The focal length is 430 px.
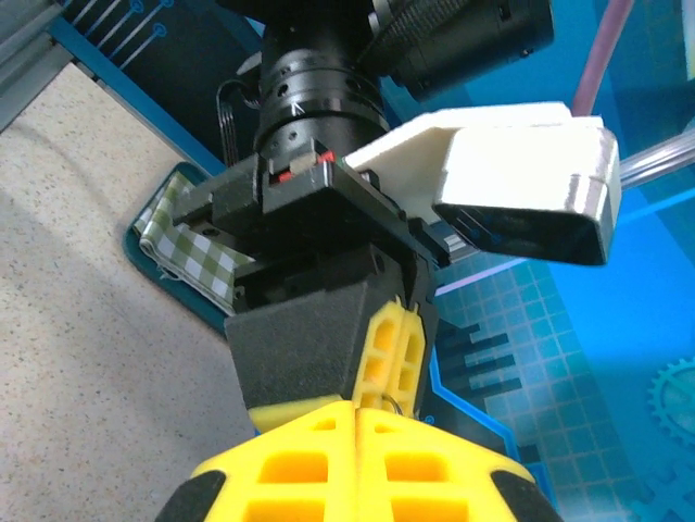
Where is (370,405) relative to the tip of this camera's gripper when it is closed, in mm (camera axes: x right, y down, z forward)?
(5, 8, 35)

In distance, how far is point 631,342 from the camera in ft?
2.11

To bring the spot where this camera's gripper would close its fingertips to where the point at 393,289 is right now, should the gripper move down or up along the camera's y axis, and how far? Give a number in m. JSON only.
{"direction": "up", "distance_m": 0.027}

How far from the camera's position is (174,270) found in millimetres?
546

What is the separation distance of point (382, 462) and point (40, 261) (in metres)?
0.47

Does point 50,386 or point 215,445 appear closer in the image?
point 50,386

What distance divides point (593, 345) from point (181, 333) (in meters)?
0.62

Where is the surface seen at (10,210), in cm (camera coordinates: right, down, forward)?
(-33.4, -5.4, 41.5)

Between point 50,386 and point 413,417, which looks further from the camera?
point 50,386

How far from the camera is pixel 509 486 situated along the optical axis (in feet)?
0.19

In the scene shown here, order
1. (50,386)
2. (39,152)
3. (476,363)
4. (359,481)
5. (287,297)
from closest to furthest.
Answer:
(359,481) → (287,297) → (50,386) → (39,152) → (476,363)

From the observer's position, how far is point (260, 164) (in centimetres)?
12.7

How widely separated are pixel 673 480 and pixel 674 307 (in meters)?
0.25

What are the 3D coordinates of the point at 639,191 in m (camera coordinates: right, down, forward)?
(0.525, -0.133, 0.763)

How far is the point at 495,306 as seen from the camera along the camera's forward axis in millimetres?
808

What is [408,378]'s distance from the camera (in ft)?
0.49

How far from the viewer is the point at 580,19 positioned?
58.6 centimetres

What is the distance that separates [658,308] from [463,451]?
0.74m

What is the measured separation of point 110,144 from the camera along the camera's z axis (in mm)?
551

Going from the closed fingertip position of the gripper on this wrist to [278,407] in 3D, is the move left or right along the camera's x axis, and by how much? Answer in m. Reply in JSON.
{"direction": "left", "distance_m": 0.022}

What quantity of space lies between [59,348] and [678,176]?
3.103 feet

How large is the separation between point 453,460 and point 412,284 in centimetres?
8.4

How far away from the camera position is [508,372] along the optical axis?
28.51 inches

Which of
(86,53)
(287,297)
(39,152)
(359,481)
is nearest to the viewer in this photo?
(359,481)

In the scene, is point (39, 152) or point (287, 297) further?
point (39, 152)

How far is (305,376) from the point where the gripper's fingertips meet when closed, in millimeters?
33

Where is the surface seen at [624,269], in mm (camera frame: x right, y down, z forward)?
(463, 6, 707)
